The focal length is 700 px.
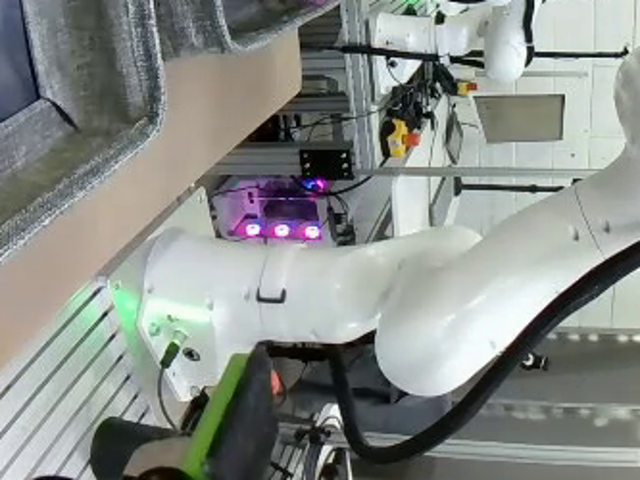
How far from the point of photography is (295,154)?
1.76 metres

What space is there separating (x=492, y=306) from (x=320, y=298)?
7.13 inches

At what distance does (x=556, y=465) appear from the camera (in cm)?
303.1

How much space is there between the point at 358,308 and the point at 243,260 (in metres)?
0.14

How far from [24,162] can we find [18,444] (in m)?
0.29

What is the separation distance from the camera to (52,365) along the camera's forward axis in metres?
0.65

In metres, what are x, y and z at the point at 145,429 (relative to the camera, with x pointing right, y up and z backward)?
(-0.203, -0.216, -0.768)

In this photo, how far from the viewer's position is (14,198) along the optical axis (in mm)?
411

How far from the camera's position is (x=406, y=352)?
2.270ft

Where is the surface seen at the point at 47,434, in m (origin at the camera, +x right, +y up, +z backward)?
(-0.271, -0.191, -0.637)

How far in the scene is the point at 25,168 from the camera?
1.479 feet

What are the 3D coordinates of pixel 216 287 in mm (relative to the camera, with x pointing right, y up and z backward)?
(-114, -52, -758)

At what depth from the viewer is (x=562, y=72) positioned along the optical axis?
2893mm

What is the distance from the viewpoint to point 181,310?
76.3 centimetres

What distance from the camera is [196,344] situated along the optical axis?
2.537 ft
